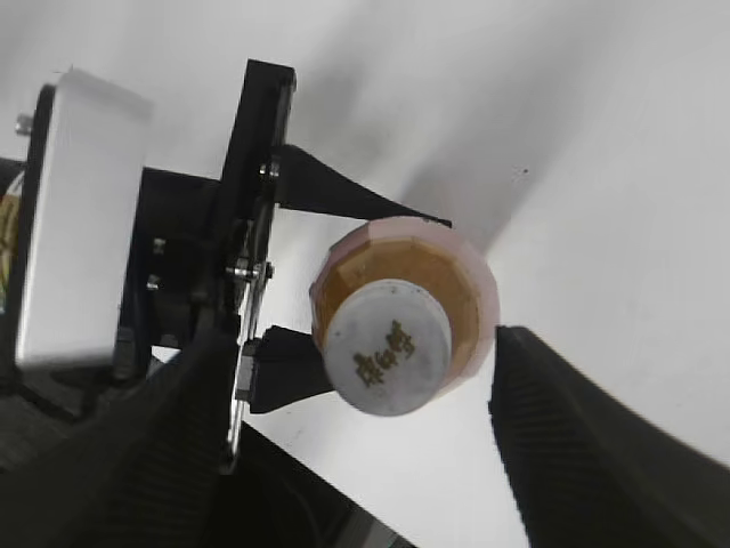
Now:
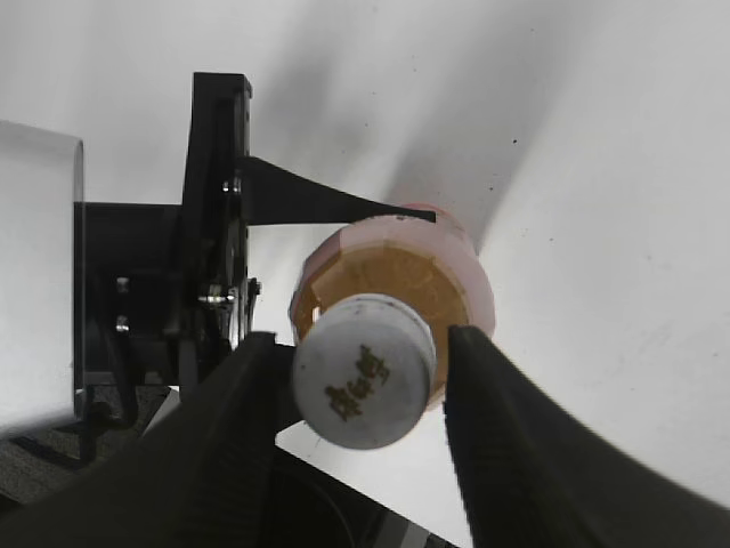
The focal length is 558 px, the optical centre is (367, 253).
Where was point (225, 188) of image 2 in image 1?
[261, 171]
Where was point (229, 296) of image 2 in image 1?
[254, 271]
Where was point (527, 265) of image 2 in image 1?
[522, 288]
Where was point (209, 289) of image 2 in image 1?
[236, 262]
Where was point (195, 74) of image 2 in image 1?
[249, 61]
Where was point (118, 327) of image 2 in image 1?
[148, 285]
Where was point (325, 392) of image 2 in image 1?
[354, 358]
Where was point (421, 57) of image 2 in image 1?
[448, 79]
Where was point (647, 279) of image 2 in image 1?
[632, 315]
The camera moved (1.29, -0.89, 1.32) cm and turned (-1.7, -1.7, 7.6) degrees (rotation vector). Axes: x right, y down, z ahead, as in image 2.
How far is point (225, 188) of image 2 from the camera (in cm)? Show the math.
Same point in image 1: (261, 171)
Lens distortion: small
With the camera's turn undone = (261, 171) rotated by (1.7, 1.7, -7.6) degrees = (267, 168)
Shift in x = 267 − 225 = 42 px
Pixels from centre = 267 − 367 = -100 px
Depth = (focal length × move right − pixels from centre × move ahead) ÷ shift = (558 × 1.29 − (-100) × 1.32) ÷ 42 = (719.82 − (-132)) ÷ 42 = 851.82 ÷ 42 = 20.3 cm
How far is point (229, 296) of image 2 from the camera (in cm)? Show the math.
Same point in image 1: (254, 271)
Lens distortion: small
With the camera's turn undone = (254, 271) rotated by (1.7, 1.7, -7.6) degrees = (273, 268)
Shift in x = 273 − 229 = 44 px
Pixels from centre = 273 − 367 = -94 px
Depth = (focal length × move right − pixels from centre × move ahead) ÷ shift = (558 × 1.29 − (-94) × 1.32) ÷ 44 = (719.82 − (-124.08)) ÷ 44 = 843.9 ÷ 44 = 19.2 cm
